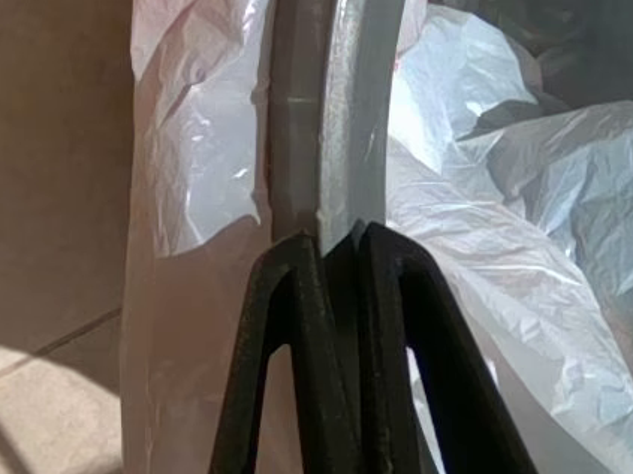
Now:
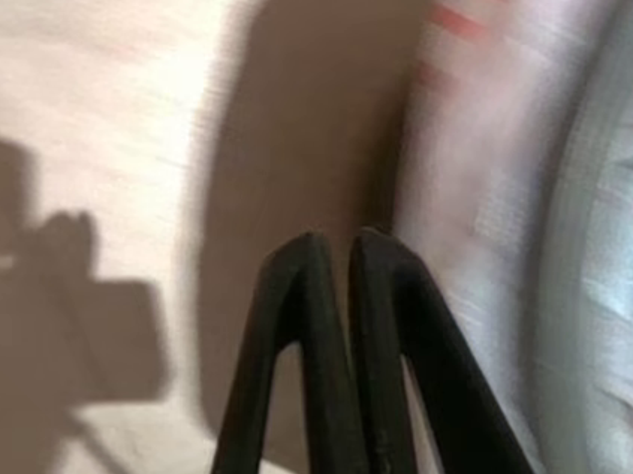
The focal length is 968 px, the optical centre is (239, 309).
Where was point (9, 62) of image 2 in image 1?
out of view
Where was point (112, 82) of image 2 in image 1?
out of view
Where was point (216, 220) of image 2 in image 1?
out of view
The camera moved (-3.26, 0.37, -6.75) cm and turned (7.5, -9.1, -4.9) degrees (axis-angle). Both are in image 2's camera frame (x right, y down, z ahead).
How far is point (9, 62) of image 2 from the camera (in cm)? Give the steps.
Same point in image 1: out of view, so can't triangulate
Depth ≈ 44.4 cm
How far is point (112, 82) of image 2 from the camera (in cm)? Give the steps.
Same point in image 1: out of view, so can't triangulate
Depth ≈ 45.1 cm
